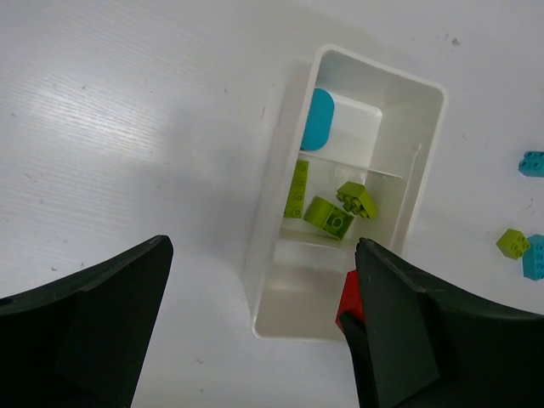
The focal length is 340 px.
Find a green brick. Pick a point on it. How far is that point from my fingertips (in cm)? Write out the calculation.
Where the fingertips would meet: at (258, 244), depth: about 14.9 cm
Green brick: at (512, 244), depth: about 47.8 cm
Ahead = object depth - fingertip depth = 47.8 - 14.9 = 32.9 cm
Right of the fingertips: about 35.5 cm
Down from the fingertips: about 3.7 cm
Distance = sqrt(ahead^2 + right^2 + down^2) = sqrt(32.9^2 + 35.5^2 + 3.7^2) = 48.5 cm
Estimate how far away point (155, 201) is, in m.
0.347
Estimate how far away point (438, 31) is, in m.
0.401
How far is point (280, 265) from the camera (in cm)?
40.0
